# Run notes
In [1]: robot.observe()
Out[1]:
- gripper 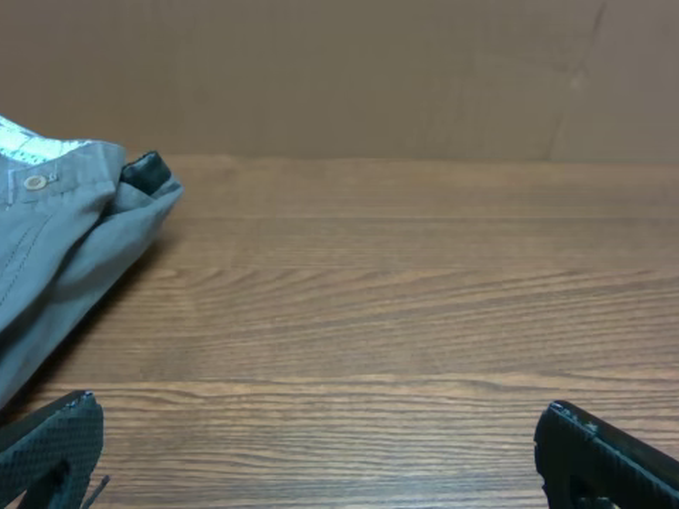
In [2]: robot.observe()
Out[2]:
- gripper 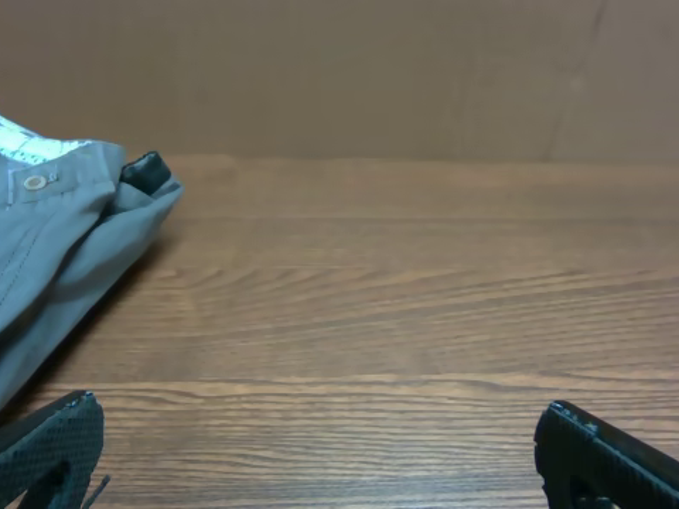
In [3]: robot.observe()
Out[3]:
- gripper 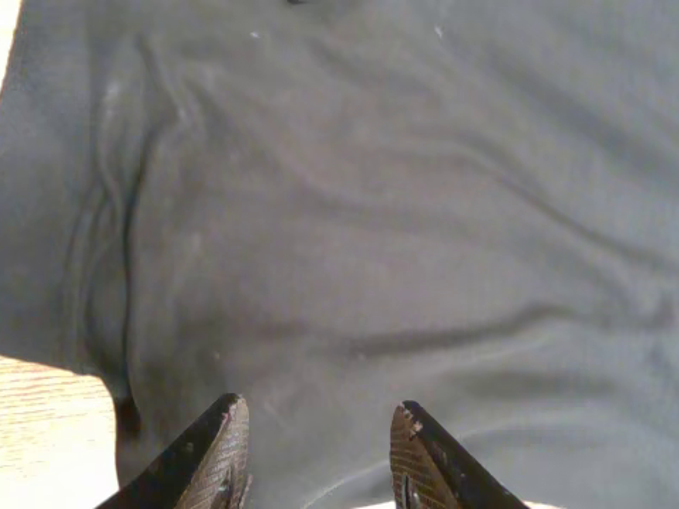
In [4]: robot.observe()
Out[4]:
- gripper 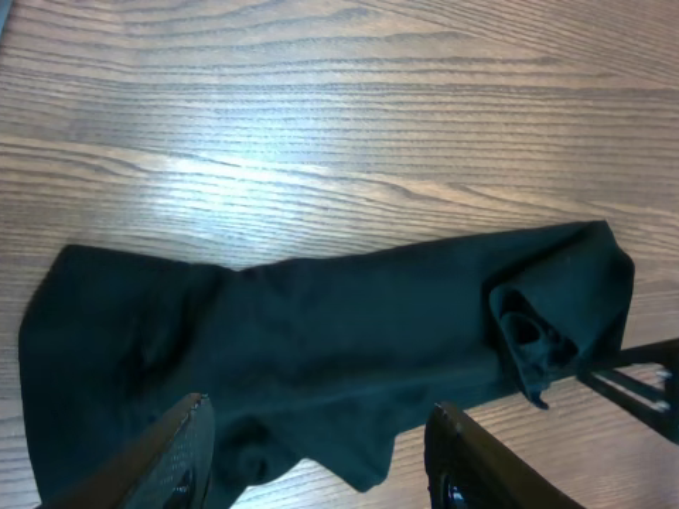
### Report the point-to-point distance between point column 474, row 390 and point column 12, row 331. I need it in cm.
35.3 centimetres

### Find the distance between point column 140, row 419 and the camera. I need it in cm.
28.9 centimetres

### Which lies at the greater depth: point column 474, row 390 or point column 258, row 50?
Point column 474, row 390

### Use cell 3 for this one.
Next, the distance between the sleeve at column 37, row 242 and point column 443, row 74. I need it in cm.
24.4 centimetres

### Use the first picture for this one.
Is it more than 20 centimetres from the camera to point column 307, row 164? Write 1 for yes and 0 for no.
1

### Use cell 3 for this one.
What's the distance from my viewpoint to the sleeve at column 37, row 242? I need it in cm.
23.4 centimetres

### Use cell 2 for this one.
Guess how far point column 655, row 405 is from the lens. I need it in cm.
31.1 centimetres

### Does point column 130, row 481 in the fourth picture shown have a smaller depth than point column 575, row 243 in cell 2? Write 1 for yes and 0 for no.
1

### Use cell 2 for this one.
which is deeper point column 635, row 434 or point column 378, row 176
Point column 378, row 176

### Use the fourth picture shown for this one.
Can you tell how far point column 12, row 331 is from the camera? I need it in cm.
27.3 centimetres

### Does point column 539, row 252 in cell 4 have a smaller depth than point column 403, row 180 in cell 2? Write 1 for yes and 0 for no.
1

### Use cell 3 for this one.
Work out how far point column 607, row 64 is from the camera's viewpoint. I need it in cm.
29.4 centimetres

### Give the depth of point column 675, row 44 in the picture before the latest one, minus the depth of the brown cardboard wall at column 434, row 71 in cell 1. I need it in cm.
-26.0 centimetres

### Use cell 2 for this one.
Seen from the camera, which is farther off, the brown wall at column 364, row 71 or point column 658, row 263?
The brown wall at column 364, row 71

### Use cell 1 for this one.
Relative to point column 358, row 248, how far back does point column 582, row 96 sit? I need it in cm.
16.1 centimetres

